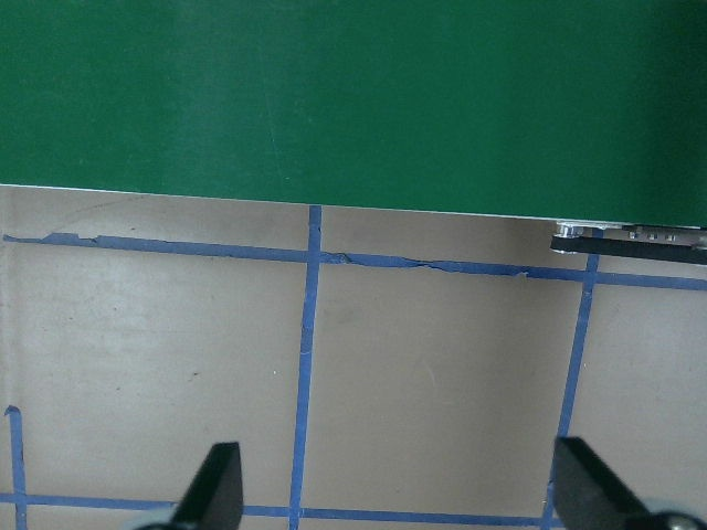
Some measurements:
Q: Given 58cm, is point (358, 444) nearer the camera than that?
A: Yep.
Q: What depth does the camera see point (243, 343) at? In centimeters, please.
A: Around 44.1cm.
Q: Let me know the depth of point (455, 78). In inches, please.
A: Around 13.2in.
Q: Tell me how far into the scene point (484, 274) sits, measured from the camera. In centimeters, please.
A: Around 43.7cm.
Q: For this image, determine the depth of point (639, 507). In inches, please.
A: Around 4.4in.
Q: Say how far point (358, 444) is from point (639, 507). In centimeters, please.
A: Around 37.5cm.
